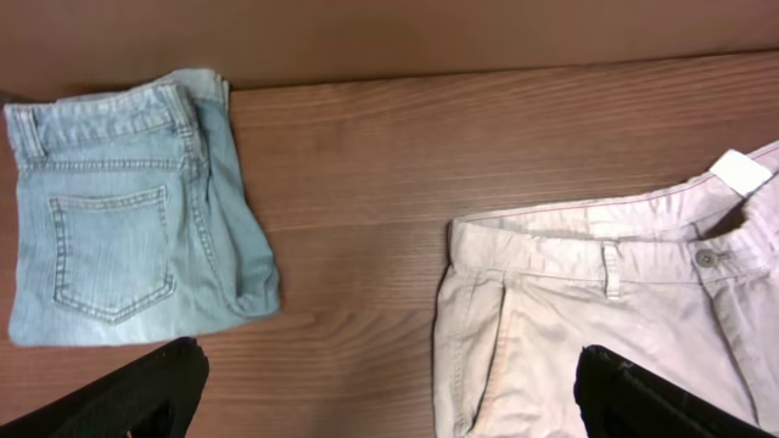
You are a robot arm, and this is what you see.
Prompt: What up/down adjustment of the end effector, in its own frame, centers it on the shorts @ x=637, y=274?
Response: Down 144 millimetres.

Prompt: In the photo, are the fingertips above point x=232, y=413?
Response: Yes.

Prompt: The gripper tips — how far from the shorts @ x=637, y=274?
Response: 377 millimetres.

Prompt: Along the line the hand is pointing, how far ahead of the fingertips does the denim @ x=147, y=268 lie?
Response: 260 millimetres.

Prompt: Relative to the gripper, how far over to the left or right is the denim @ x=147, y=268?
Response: Left 243 millimetres.

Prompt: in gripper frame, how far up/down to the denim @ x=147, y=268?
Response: Down 144 millimetres.

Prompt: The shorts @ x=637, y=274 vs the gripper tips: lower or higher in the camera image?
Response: Higher.

